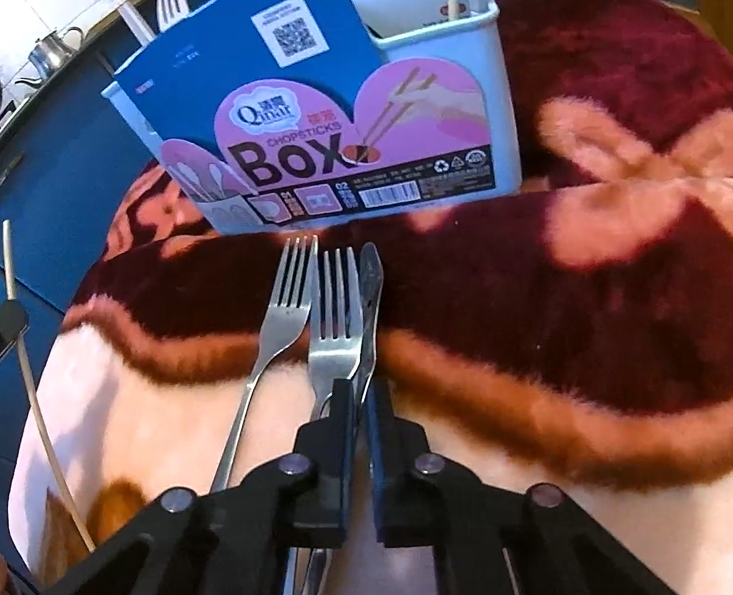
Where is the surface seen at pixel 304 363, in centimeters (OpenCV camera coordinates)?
(-2.4, 2.6, 14.7)

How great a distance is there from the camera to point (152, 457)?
0.154 metres

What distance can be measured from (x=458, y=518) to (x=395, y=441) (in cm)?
2.9

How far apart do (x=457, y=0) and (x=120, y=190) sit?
0.647 m

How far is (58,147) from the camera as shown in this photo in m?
0.436

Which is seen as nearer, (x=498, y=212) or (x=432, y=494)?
(x=432, y=494)

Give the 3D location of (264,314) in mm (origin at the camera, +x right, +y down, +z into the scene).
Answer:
(-46, 8, 170)

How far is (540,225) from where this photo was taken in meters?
0.138

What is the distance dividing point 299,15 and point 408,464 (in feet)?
0.451

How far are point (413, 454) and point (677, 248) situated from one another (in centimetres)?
12.2

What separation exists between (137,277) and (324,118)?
0.190 metres

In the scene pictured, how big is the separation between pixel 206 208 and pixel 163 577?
0.654ft

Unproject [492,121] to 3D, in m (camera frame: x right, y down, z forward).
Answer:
(0.050, -0.069, 0.132)

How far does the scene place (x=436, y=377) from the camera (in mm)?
125

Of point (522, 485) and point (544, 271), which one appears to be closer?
point (522, 485)

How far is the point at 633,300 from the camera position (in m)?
0.108

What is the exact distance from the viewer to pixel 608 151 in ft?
0.530

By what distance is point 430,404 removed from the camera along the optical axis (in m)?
0.121

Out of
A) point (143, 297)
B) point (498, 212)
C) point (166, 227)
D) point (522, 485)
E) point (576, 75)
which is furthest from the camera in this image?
point (166, 227)

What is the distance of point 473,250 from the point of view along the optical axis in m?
0.145

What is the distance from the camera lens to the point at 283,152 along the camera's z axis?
0.151 meters

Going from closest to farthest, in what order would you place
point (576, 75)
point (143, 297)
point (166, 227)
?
1. point (576, 75)
2. point (143, 297)
3. point (166, 227)

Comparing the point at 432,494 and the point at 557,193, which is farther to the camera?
the point at 557,193
